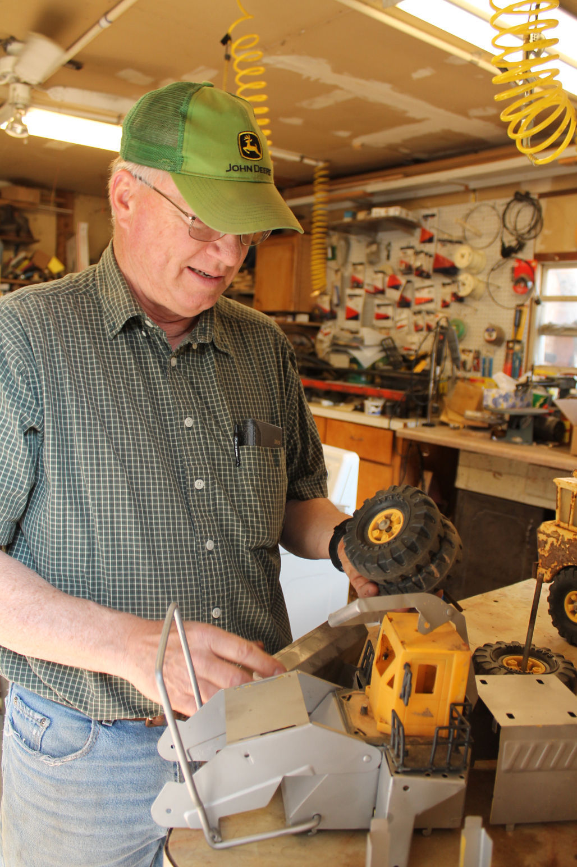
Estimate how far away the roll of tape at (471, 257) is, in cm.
450.0
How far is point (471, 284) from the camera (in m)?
4.543
